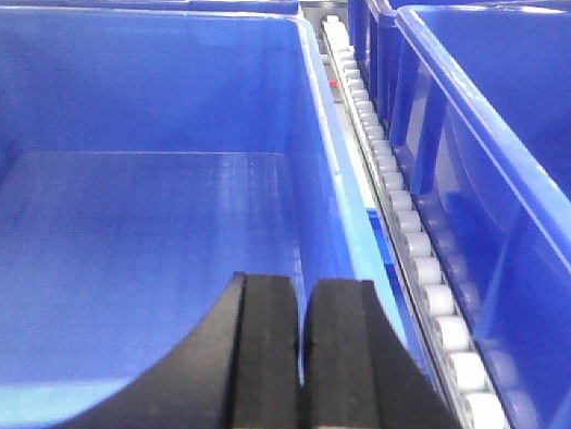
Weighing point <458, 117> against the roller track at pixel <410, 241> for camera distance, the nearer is point <458, 117>.
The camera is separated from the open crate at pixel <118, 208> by 53.5 cm.
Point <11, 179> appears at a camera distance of 55.8 cm.
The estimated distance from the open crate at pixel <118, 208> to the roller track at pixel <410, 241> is 29.6 cm.
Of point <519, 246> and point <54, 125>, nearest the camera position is point <519, 246>.
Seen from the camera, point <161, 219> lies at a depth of 52.5 cm.
